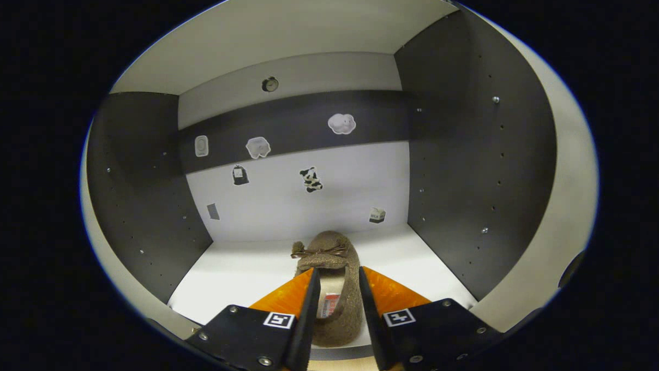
Seen from the camera, the surface at 462,148 lies at a depth of 17.3 centimetres.
The distance between the lens and the surface at 382,181 is 36.2 centimetres.
From where the picture was taken, the surface at 264,187 is about 35.6 centimetres away.
The depth gap between the surface at 297,314 and the farther surface at 214,239 is 32.4 centimetres.
Along the camera's viewing axis, the surface at 299,246 is 23.6 centimetres out.
The surface at 264,187 and the surface at 445,150 are 35.0 centimetres apart.
The surface at 382,181 and the surface at 462,148 sit about 20.3 centimetres from each other.
The surface at 445,150 lies at roughly 21.4 centimetres from the camera.
